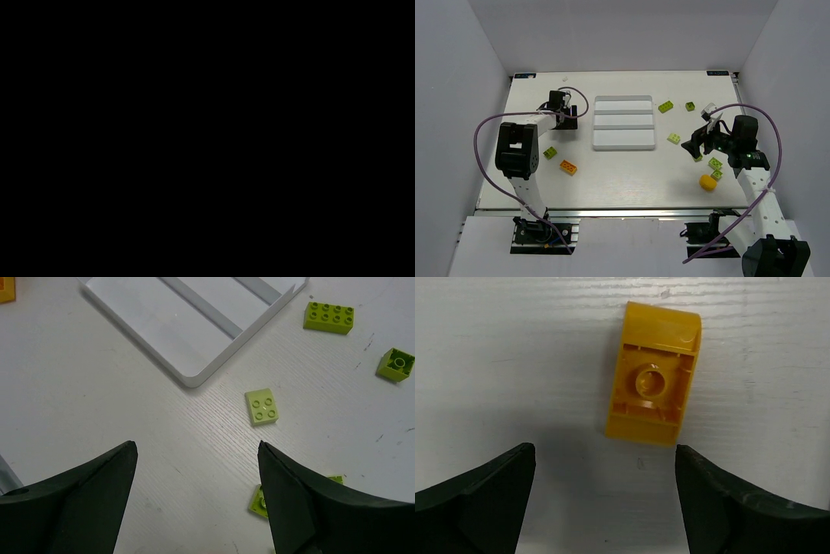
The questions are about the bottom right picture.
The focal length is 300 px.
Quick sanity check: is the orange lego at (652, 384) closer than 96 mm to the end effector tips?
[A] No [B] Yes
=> [B]
